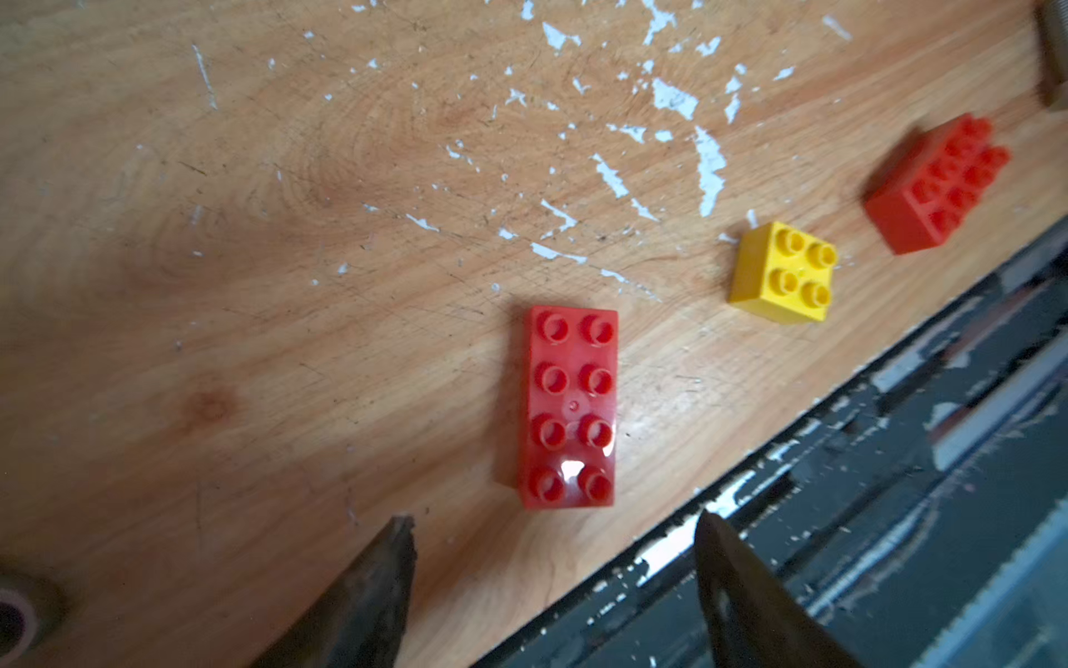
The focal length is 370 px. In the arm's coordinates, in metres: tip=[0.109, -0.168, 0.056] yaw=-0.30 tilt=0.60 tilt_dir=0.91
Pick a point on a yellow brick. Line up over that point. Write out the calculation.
Yellow brick: at (787, 263)
Spot straight below the gripper: (522, 500)
Offset right in the picture ≈ 0.107 m
Offset up in the picture ≈ 0.077 m
Picture right, in the arm's axes = (cos(yaw), sin(yaw)) = (cos(-0.30), sin(-0.30)) = (0.955, -0.296)
Picture up, in the arm's axes = (-sin(yaw), cos(yaw)) = (0.296, 0.955)
Move = offset right × picture right + offset up × picture up = 0.107 × (0.955, -0.296) + 0.077 × (0.296, 0.955) = (0.125, 0.042) m
Target = tip + move = (0.109, -0.168) + (0.125, 0.042) = (0.234, -0.126) m
Length of the move = √(0.125² + 0.042²) = 0.132 m
Lined up before moving (within 0.02 m)? 0.132 ≥ 0.02, so no
